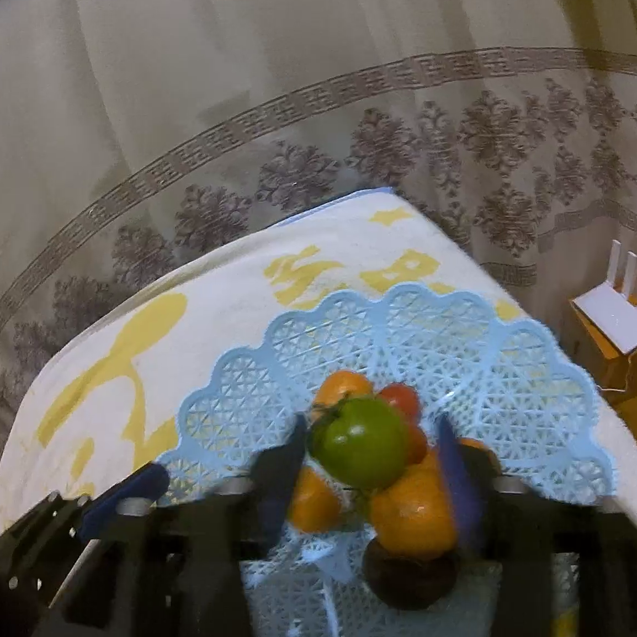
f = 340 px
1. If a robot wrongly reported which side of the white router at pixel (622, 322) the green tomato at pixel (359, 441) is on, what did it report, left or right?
right
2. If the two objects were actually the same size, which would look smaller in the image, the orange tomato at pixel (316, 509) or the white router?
the white router
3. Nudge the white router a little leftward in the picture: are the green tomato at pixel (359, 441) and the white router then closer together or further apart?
closer together
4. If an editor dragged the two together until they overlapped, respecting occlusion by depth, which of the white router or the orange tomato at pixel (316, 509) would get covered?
the white router
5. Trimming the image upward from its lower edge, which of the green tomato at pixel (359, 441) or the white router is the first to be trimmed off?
the green tomato
